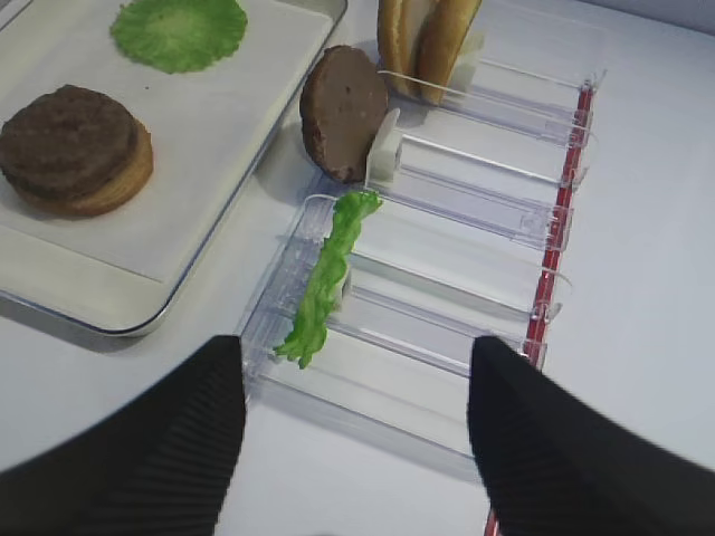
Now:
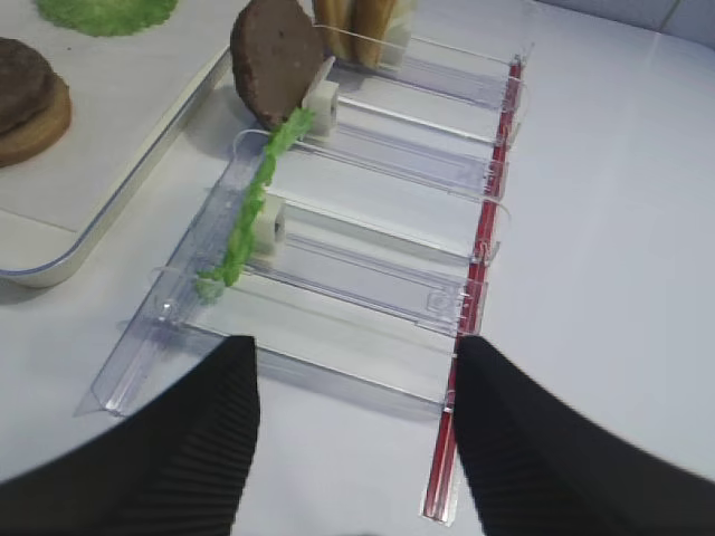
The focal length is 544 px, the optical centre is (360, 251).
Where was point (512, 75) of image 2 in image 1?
[581, 104]
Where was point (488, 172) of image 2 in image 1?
[552, 219]
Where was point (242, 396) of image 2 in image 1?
on the gripper
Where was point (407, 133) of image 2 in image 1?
[470, 173]
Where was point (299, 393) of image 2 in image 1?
[364, 451]
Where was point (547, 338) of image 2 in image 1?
[605, 401]
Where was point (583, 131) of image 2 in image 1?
[654, 168]
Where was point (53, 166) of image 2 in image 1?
[139, 216]
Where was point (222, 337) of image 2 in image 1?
[294, 392]
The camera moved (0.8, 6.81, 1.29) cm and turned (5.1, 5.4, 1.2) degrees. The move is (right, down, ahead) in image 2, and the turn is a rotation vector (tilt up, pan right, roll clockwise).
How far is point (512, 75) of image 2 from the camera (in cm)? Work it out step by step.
Same point in image 1: (581, 104)
Lens distortion: small
Corrected for the turn = (581, 104) rotated by (-5.1, -5.4, -1.2) degrees = (517, 155)
Shift in y = 155 - 75 = 80 px
Pixels from centre = 155 - 251 = -96 px
Depth = (focal length · move down - pixels from centre · move ahead) / shift = (544 · 6.81 - (-96) · 1.29) / 80 = (3704.64 - (-123.84)) / 80 = 3828.48 / 80 = 47.9 cm
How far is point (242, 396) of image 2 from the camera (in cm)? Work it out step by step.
Same point in image 1: it moves with the camera, so can't triangulate
Estimated depth ≈ 10.6 cm
